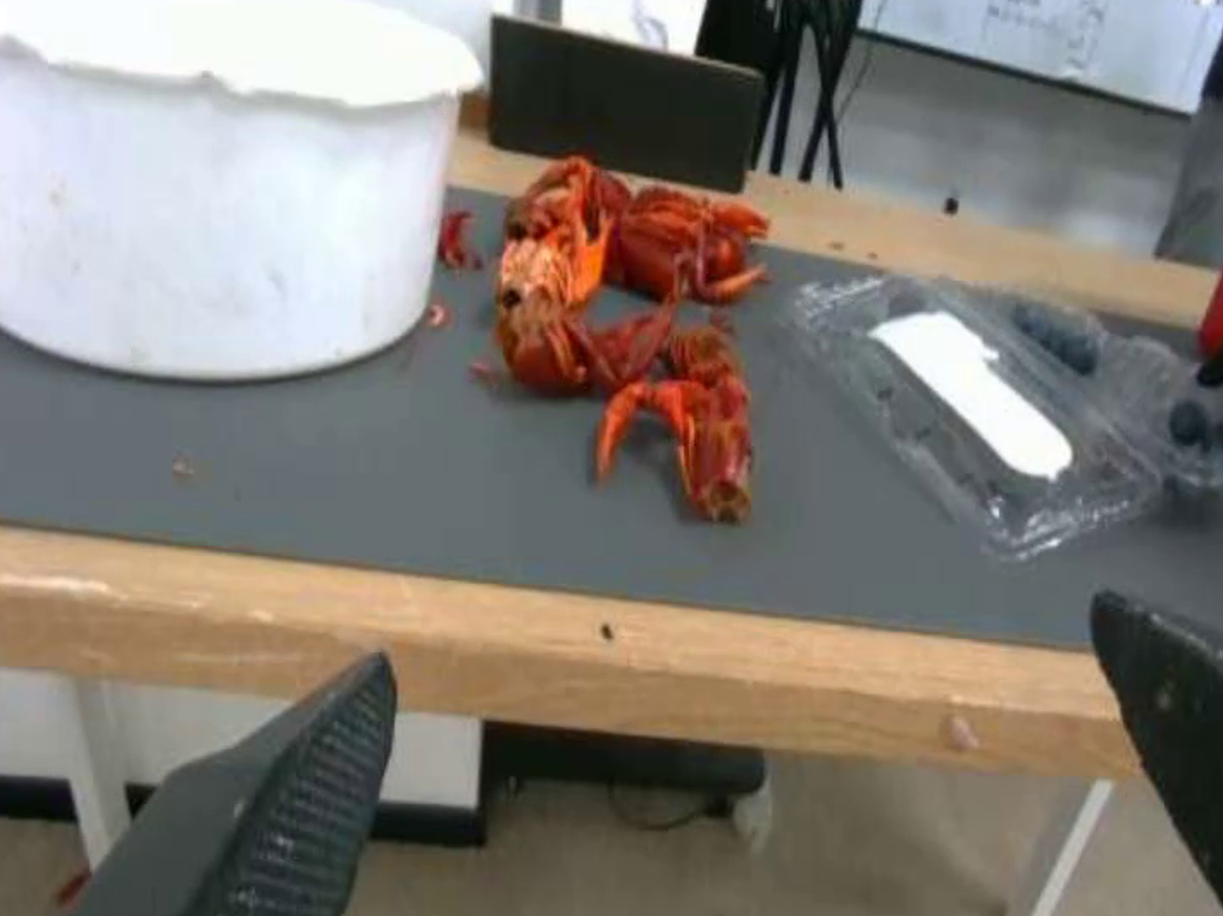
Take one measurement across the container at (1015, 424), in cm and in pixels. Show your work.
True size ≈ 21.8 cm
Endpoints: (801, 342), (1204, 498)
Apparent size = sqrt((1204 - 801)^2 + (498 - 342)^2) = 432 px
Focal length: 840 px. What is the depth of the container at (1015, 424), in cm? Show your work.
Depth = focal length * true size / apparent size = 840 * 21.8 / 432 = 42.4 cm
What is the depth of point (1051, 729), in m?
0.281
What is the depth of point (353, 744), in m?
0.103
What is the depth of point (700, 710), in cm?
26.3
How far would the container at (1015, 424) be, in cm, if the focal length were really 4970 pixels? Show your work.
Depth = focal length * true size / apparent size = 4970 * 21.8 / 432 = 250.8 cm
